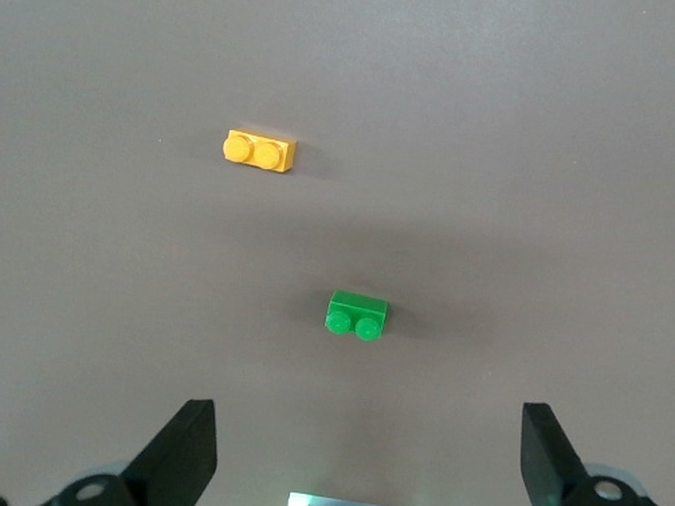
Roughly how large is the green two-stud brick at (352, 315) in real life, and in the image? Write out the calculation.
Physical size ≈ 6.3 cm
Opposite edges: (328, 309), (384, 323)
Apparent size = √((384 - 328)² + (323 - 309)²) = 58 px
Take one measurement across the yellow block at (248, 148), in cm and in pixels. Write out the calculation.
Physical size ≈ 7.2 cm
Opposite edges: (223, 144), (294, 158)
Apparent size = √((294 - 223)² + (158 - 144)²) = 72 px
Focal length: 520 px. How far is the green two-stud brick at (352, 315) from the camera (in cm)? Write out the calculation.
Distance = focal length · physical size / apparent size = 520 · 6.3 / 58 = 56.5 cm
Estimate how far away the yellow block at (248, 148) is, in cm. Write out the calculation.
Distance = focal length · physical size / apparent size = 520 · 7.2 / 72 = 52.0 cm
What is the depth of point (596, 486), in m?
0.11
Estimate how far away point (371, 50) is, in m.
0.55
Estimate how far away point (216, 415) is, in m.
0.64
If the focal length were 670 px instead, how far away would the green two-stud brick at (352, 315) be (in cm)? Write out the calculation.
Distance = focal length · physical size / apparent size = 670 · 6.3 / 58 = 72.8 cm
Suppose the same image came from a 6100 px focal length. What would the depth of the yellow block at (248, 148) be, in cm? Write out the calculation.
Distance = focal length · physical size / apparent size = 6100 · 7.2 / 72 = 610.0 cm
